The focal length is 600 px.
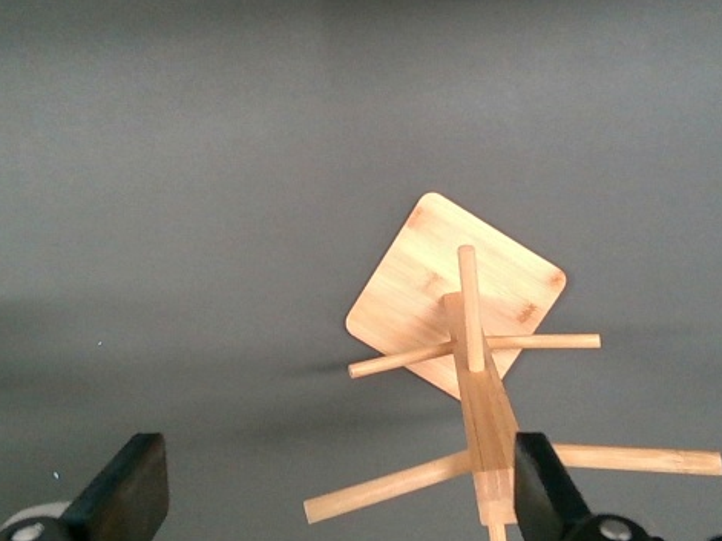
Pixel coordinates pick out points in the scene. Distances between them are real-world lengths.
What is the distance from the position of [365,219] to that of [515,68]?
0.664 ft

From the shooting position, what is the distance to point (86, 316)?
627mm

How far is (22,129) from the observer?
1.969 ft

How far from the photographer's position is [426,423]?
2.009 feet

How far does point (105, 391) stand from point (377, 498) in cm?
46.6

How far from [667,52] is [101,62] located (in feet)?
1.783

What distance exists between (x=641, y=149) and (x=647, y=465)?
1.279ft

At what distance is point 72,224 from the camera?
2.008 feet

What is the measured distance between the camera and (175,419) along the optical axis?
2.089 ft

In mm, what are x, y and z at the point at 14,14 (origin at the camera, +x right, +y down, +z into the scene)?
(-347, -257, 582)

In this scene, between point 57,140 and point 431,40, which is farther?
point 57,140

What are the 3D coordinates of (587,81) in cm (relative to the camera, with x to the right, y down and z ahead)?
(21.2, -17.7, 54.3)

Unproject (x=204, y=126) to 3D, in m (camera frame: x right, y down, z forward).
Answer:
(-0.155, -0.143, 0.583)

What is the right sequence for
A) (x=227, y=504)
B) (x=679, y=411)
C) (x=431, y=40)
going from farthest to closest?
(x=227, y=504), (x=679, y=411), (x=431, y=40)

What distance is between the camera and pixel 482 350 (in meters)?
0.358

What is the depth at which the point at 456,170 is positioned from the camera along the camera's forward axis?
568 mm

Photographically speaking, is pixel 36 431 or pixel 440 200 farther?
pixel 36 431

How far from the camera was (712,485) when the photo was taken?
1.955ft

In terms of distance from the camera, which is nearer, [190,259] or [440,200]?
[440,200]

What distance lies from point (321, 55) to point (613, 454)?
17.51 inches

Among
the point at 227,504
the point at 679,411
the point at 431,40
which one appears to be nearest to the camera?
the point at 431,40

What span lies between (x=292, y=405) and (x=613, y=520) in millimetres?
535

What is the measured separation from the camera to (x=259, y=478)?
2.097 feet
